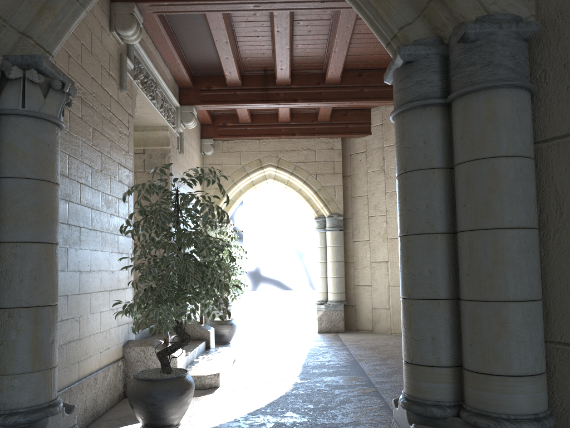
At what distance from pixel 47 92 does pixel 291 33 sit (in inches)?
129

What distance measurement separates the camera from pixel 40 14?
1.83 meters

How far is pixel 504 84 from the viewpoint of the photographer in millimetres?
1591

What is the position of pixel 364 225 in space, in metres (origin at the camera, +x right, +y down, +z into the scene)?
(1.19, -0.17, 7.43)

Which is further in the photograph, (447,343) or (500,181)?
(447,343)

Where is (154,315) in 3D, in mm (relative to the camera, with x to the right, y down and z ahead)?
(-734, 442, 2775)

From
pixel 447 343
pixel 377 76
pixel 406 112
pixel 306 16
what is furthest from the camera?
pixel 377 76

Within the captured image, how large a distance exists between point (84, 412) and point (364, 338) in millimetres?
4325

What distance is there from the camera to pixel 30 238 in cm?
178

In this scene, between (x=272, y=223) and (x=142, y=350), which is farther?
(x=272, y=223)

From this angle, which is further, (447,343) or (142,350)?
(142,350)

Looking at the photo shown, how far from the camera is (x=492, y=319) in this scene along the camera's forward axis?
1575mm

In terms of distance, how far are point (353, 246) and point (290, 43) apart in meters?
3.54

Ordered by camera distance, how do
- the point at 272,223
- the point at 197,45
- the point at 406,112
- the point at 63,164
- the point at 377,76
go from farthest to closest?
the point at 272,223 > the point at 377,76 > the point at 197,45 > the point at 63,164 > the point at 406,112

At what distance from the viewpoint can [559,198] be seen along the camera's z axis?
1.64 meters

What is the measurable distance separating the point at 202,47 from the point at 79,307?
10.9 feet

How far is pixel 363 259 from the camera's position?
7.42 metres

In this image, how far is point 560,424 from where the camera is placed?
162cm

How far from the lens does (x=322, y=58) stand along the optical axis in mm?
5602

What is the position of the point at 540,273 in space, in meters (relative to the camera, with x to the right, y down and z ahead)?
(0.84, 0.12, 1.61)

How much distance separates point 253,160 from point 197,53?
2349mm

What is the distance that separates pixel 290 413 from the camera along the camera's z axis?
127 inches

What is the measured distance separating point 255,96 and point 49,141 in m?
4.32
